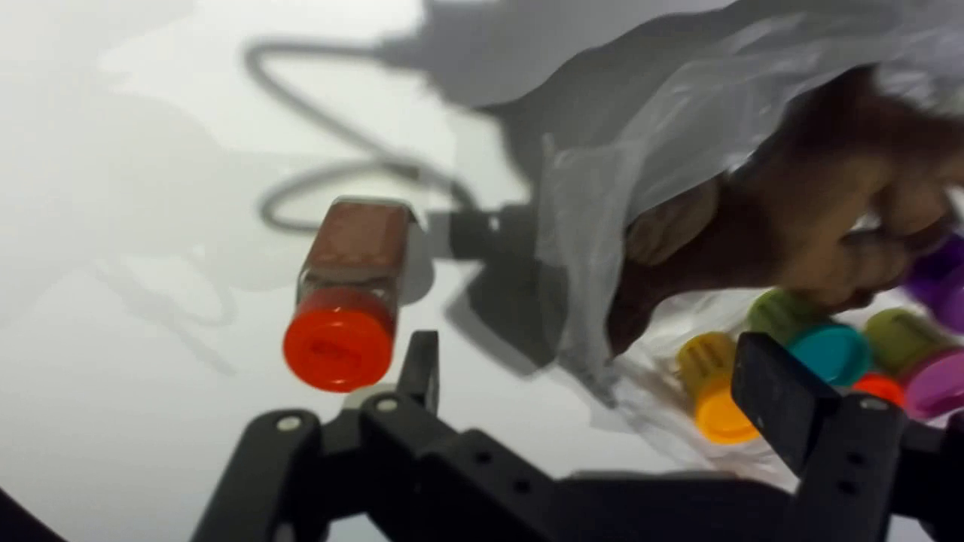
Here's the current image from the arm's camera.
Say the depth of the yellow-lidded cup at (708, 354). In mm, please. About 338 mm
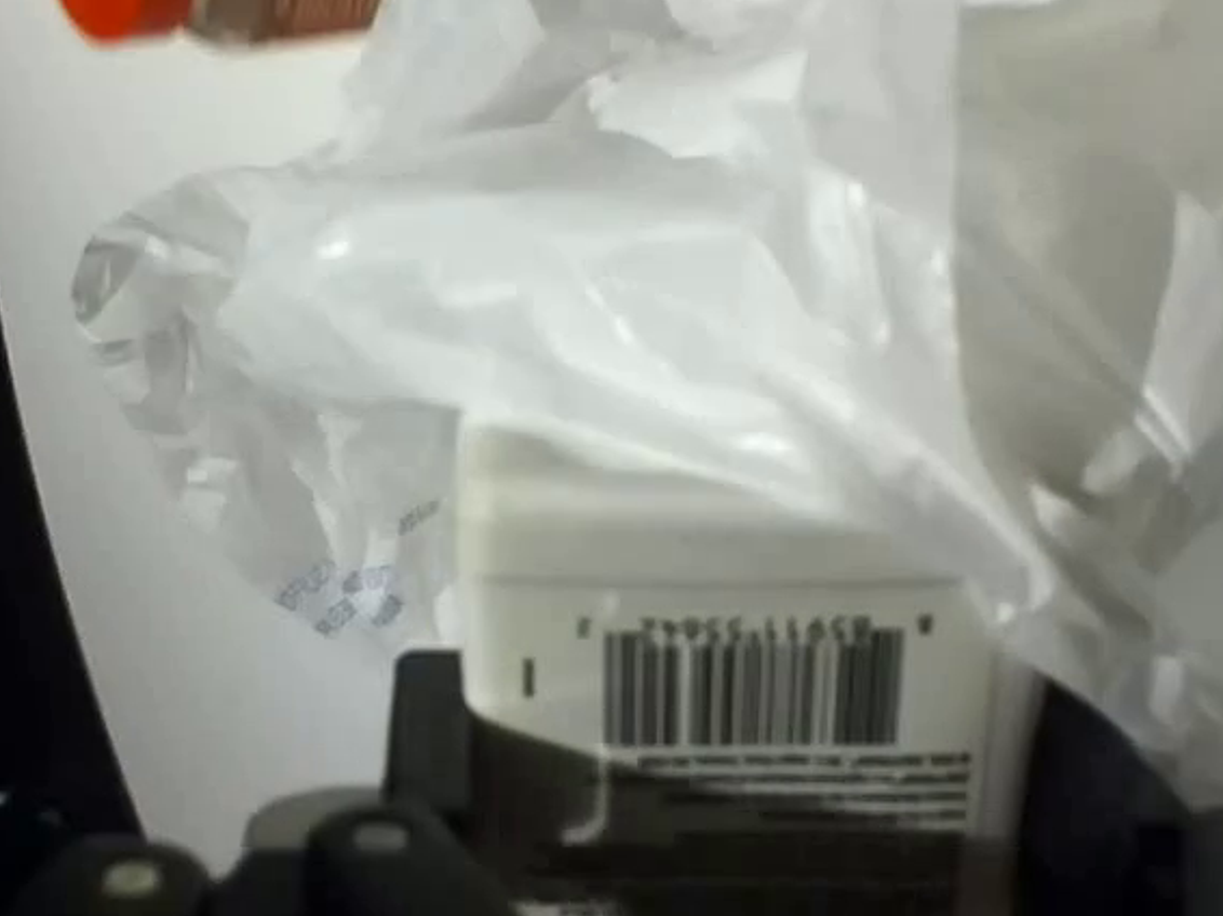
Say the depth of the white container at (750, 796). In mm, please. About 147 mm
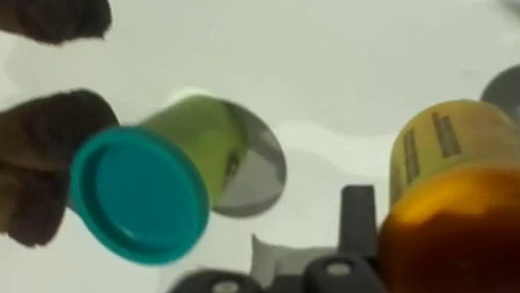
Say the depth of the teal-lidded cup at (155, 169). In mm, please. About 251 mm
